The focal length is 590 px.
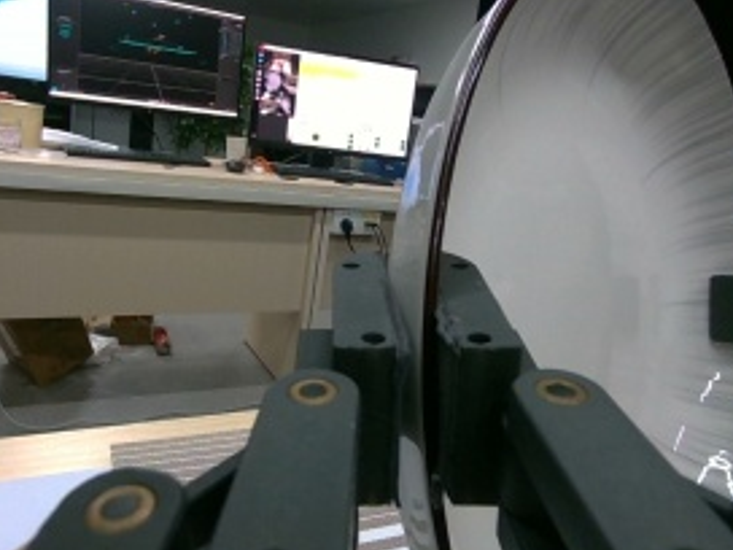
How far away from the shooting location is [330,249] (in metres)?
1.90

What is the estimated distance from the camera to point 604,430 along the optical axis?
0.212 feet

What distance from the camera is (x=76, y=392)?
1834 mm

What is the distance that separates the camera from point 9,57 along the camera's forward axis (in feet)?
12.37

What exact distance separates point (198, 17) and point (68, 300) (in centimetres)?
99.7

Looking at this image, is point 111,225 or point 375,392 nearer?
point 375,392

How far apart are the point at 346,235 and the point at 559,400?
6.001ft

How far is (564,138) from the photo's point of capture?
0.601 feet

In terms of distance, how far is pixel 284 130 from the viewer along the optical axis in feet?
6.82

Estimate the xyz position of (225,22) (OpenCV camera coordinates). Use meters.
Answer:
(-0.475, -0.846, 1.921)

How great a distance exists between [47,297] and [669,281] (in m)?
1.65

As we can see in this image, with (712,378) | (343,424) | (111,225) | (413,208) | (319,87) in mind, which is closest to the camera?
(343,424)

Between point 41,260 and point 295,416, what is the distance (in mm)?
1670

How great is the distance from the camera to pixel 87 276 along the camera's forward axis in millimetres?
1580

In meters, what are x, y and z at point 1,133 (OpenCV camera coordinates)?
(-0.957, -0.371, 1.488)

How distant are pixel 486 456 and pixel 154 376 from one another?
2127mm

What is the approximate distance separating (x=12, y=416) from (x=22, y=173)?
717 millimetres

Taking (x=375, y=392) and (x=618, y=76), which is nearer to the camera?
(x=375, y=392)

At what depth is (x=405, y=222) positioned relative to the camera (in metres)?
0.10

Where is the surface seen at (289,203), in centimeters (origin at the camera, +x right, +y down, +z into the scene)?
(-23.4, -21.7, 176.5)

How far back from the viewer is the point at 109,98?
1.82 metres

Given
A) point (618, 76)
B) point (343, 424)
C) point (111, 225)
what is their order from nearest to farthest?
point (343, 424) → point (618, 76) → point (111, 225)

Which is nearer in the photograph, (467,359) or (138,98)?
(467,359)
